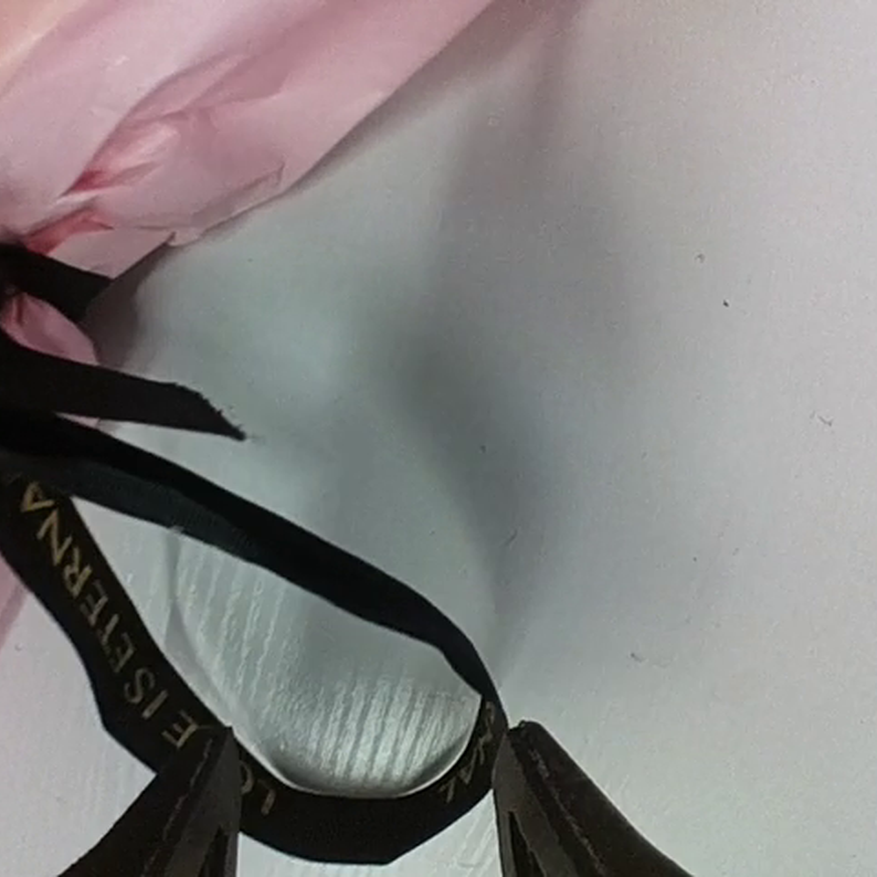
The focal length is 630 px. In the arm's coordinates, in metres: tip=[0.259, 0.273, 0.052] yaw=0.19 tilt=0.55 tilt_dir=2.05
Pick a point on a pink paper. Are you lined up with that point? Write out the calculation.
Pink paper: pixel (92, 132)
Where the gripper would land: (413, 661)
Gap right in the image ≈ -0.051 m
Gap up in the image ≈ 0.109 m
Image right, in the arm's axes = (cos(yaw), sin(yaw)) = (cos(0.19), sin(0.19)) = (0.982, 0.189)
Image up, in the arm's axes = (-sin(yaw), cos(yaw)) = (-0.189, 0.982)
Move = gap right · image right + gap up · image up = -0.051 · (0.982, 0.189) + 0.109 · (-0.189, 0.982) = (-0.071, 0.097) m
Target = tip + move = (0.259, 0.273) + (-0.071, 0.097) = (0.188, 0.370) m
Distance to move = √((-0.071)² + 0.097²) = 0.120 m
Lined up (within 0.02 m)? 0.120 ≥ 0.02, so no
